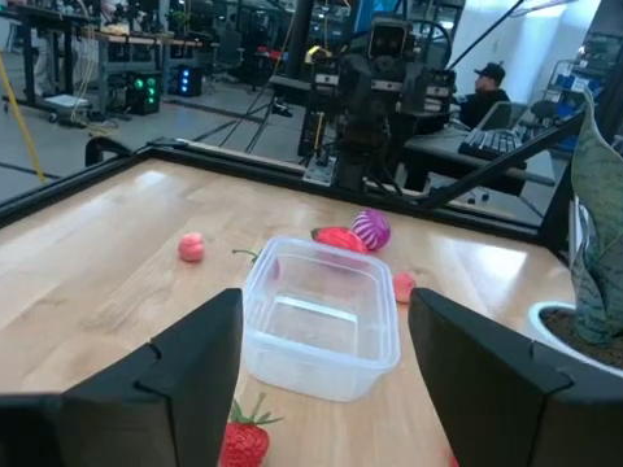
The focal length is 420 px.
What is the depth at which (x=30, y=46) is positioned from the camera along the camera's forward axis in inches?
128.16

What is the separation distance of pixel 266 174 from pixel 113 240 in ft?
1.151

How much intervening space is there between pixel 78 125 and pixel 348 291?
3.583m

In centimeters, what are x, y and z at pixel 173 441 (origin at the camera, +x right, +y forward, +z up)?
(-2.0, 5.9, -3.0)

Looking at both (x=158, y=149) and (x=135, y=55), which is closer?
(x=158, y=149)

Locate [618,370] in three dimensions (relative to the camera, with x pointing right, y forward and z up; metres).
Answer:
(0.212, 0.298, -0.095)

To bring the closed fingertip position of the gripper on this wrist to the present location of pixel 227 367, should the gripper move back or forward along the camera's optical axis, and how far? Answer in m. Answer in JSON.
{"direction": "back", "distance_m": 0.023}

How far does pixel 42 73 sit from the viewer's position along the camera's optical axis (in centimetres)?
349.8

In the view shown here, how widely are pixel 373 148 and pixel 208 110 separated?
354.5cm

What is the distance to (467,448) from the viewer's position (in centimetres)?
8.0

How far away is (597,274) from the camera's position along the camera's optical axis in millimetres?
316

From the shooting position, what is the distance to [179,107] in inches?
168.72

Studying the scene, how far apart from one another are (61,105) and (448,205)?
3496 mm

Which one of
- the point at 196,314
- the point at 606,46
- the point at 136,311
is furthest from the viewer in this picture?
the point at 606,46

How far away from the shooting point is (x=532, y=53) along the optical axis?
114.05 inches

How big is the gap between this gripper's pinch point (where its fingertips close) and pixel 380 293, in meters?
0.294

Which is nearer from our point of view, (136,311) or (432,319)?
(432,319)

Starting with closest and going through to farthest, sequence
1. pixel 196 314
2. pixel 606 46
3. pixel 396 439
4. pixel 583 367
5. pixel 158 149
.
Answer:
pixel 583 367
pixel 196 314
pixel 396 439
pixel 158 149
pixel 606 46

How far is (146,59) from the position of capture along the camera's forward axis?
366.7 centimetres

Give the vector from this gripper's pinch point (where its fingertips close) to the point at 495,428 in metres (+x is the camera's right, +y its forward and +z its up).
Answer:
(0.026, -0.038, -0.013)

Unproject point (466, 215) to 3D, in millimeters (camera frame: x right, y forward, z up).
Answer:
(274, 759, 31)

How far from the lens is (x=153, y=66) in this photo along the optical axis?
368.4cm

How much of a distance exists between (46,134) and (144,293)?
333.9 cm

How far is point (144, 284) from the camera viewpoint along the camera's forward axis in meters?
0.397

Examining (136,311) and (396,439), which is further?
(136,311)

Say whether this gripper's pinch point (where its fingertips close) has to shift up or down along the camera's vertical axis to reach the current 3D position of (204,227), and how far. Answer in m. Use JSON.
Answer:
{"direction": "up", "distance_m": 0.028}

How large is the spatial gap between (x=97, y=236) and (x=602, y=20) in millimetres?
3560
